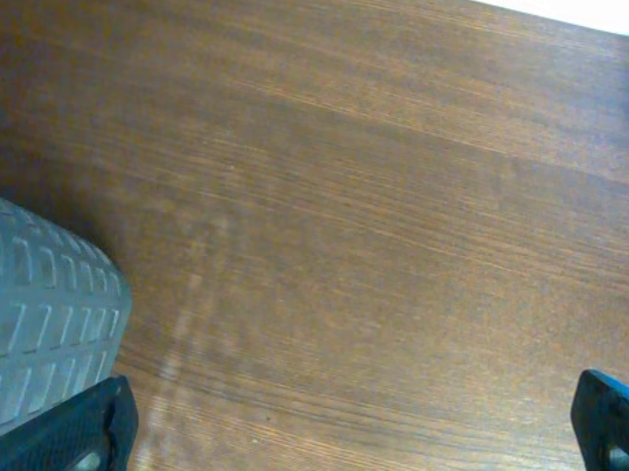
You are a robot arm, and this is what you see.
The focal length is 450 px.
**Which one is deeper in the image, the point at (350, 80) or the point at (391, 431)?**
point at (350, 80)

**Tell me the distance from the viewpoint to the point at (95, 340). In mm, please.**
330

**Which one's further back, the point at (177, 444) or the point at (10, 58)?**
point at (10, 58)

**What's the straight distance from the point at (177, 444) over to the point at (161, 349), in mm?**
78

